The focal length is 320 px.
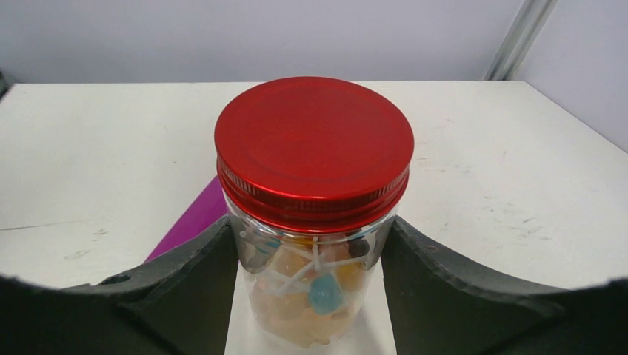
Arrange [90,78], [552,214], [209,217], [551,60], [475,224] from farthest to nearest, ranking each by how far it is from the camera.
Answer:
[551,60] > [90,78] > [552,214] > [475,224] > [209,217]

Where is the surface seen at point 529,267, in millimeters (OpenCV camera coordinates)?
(172, 70, 254)

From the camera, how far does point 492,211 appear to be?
293mm

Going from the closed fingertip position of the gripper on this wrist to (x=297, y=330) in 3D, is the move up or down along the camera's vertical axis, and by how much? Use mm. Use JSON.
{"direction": "down", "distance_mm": 48}

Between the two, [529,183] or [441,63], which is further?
[441,63]

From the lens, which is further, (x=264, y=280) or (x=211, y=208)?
(x=211, y=208)

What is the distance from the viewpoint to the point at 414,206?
0.286 m

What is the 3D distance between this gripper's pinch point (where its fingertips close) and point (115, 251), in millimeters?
157

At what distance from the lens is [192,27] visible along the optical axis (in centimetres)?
40.1

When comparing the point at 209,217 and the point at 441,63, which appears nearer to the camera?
the point at 209,217

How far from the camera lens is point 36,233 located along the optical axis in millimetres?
222

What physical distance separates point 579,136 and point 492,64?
203 millimetres

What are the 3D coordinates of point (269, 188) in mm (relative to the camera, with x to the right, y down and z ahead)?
(-11, 2, 81)

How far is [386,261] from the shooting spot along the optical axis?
0.423 feet

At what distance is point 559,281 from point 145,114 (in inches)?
16.08

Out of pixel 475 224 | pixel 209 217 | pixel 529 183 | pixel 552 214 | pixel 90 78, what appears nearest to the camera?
pixel 209 217

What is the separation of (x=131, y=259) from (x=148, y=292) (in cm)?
18.4

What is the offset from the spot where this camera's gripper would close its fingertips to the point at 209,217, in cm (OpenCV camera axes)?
(-6.9, 0.7, 6.4)

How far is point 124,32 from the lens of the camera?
387mm

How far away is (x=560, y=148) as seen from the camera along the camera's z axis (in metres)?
0.390

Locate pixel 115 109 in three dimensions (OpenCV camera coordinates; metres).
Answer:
(-0.211, -0.076, 0.336)

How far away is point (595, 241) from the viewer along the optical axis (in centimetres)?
28.4

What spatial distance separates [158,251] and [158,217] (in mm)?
56

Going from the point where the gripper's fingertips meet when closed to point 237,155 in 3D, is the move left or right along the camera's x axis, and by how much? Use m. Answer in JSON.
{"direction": "left", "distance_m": 0.020}

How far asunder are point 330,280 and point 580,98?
0.524 metres

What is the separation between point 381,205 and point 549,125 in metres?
0.461

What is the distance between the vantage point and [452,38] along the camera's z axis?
1.663 feet
